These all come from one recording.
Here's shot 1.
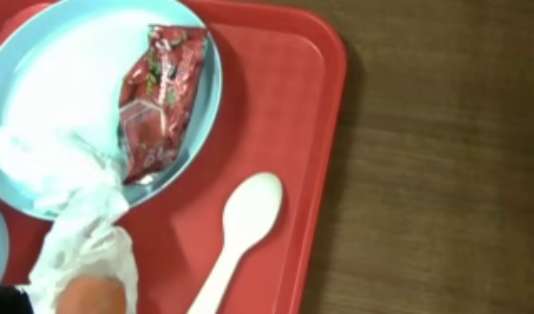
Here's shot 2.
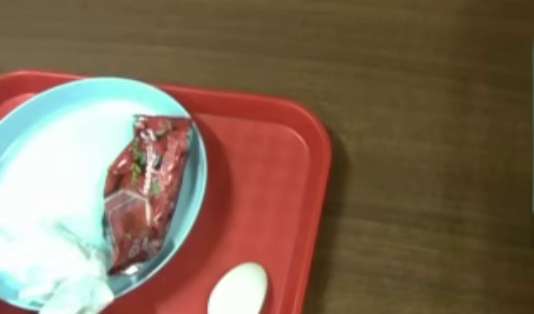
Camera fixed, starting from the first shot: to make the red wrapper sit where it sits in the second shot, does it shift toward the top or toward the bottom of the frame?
toward the bottom
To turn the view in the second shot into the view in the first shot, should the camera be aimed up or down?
down
